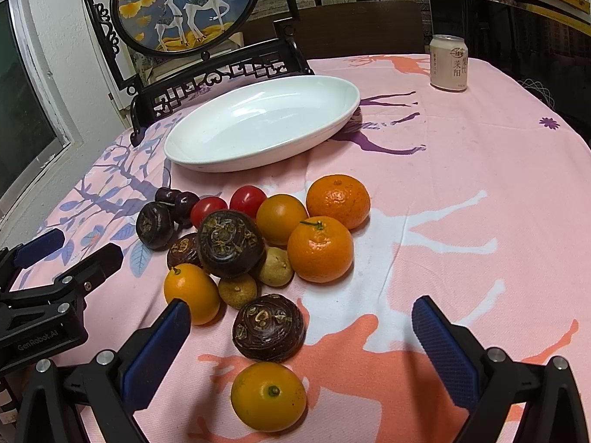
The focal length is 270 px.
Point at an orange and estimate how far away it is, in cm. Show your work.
Pixel: (319, 246)
Opposite edges: (287, 249), (353, 249)
Size in pixels = 353 − 287 = 66 px
Real size ≈ 3.9 cm
Depth = focal length × real size ÷ size in pixels = 270 × 3.9 ÷ 66 = 16.0 cm
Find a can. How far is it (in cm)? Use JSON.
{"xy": [447, 51], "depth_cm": 29.5}
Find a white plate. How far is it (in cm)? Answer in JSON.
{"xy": [254, 125], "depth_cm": 34.0}
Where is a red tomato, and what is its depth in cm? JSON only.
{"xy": [247, 197], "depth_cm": 20.3}
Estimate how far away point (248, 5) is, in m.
0.382
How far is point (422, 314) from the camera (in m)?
0.102
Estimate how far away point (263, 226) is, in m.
0.182
